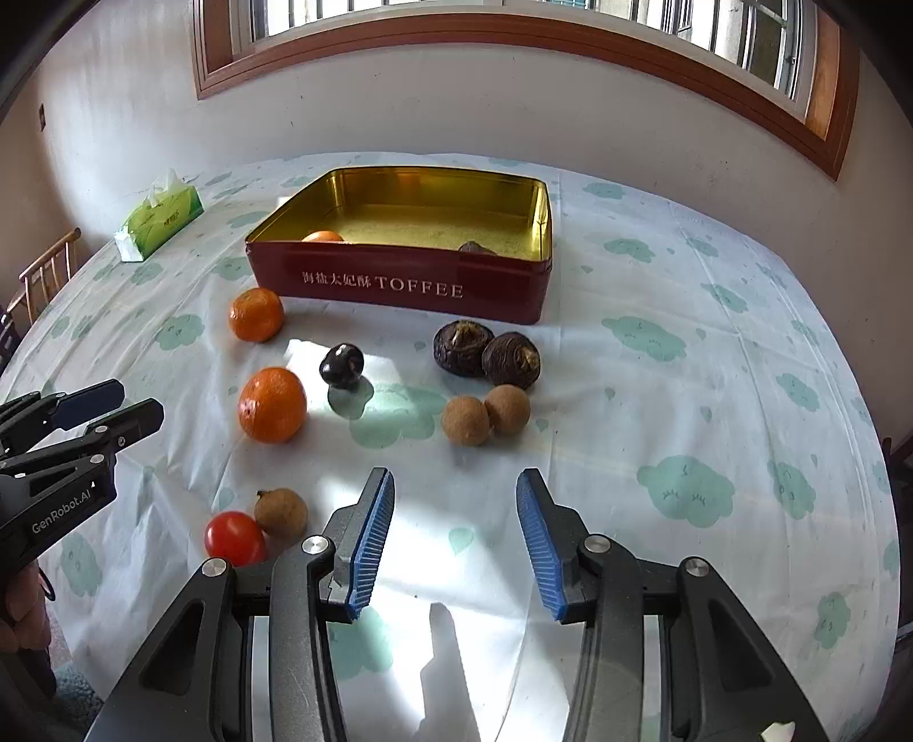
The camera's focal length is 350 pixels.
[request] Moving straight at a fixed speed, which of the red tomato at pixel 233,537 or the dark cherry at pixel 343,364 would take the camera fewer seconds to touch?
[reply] the red tomato
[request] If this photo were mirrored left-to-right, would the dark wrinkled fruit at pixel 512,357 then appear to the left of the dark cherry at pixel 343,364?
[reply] yes
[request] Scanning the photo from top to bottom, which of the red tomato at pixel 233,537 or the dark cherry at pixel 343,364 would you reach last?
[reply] the red tomato
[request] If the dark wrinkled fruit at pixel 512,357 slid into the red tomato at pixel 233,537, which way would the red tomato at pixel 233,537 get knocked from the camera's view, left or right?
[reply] left
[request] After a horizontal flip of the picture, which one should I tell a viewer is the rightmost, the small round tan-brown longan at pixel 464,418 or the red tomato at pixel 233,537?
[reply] the red tomato
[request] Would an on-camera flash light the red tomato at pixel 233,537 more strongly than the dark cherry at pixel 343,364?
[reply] yes
